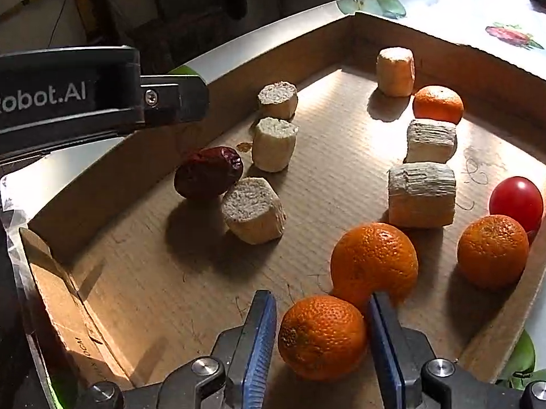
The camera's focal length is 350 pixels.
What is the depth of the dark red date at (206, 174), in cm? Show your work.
Physical size ≈ 3.8 cm
Opposite edges: (178, 193), (238, 154)
Apparent size = √((238 - 178)² + (193 - 154)²) = 72 px
Distance = focal length · physical size / apparent size = 350 · 3.8 / 72 = 18.5 cm
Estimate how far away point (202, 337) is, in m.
0.14
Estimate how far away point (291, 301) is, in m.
0.15
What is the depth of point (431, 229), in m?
0.17
